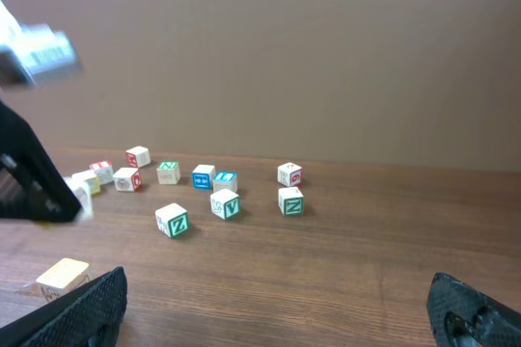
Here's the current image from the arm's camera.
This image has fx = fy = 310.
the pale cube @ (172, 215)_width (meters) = 0.042
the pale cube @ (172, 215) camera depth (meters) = 0.405
